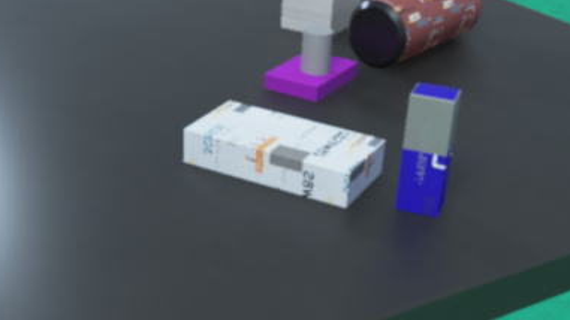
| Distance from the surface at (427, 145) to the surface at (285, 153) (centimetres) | 8 centimetres |
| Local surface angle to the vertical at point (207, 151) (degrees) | 0° |
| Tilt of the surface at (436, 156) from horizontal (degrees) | 90° |
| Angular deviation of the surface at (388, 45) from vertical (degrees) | 0° |
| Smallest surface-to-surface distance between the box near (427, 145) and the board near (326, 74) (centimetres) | 15 centimetres |
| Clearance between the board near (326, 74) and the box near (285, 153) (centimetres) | 8 centimetres |
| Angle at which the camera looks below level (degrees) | 25° |
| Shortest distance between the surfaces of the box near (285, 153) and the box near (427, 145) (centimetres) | 2 centimetres |
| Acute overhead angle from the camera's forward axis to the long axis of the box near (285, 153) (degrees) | 65° |
